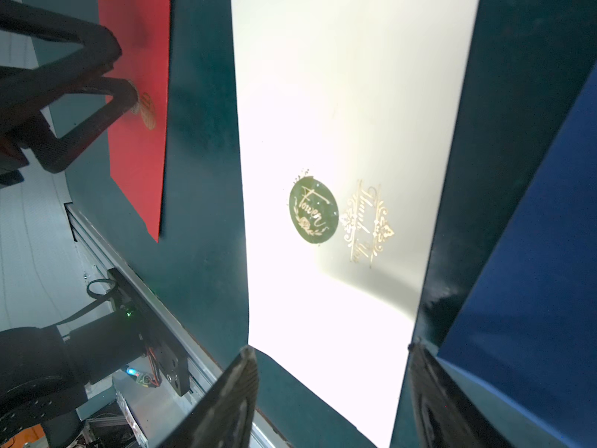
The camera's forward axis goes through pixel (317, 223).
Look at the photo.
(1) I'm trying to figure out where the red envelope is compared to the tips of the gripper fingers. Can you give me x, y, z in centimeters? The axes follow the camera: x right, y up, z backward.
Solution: (-13.4, 18.1, -8.1)
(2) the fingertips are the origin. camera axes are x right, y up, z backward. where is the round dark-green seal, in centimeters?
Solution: (-0.8, 5.8, -2.5)
